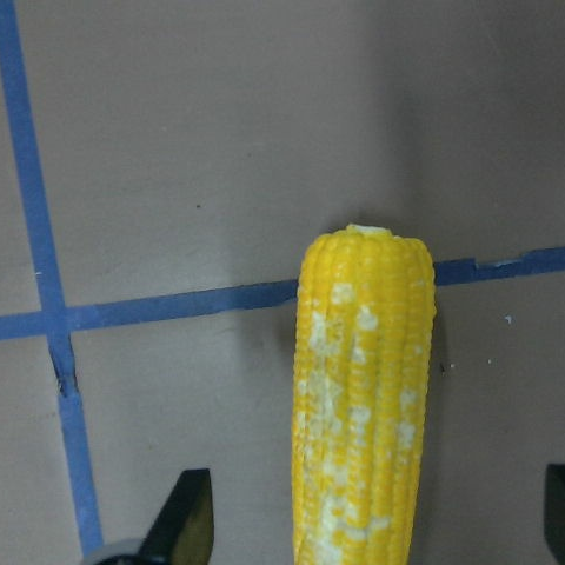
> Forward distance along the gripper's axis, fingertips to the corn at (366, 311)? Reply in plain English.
Moving straight along its axis, the tool tip reaches the level of the corn at (366, 311) after 0.9 inches.
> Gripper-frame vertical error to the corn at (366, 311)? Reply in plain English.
In the gripper's frame, the vertical correction needed to align with the corn at (366, 311) is 1.8 inches up.
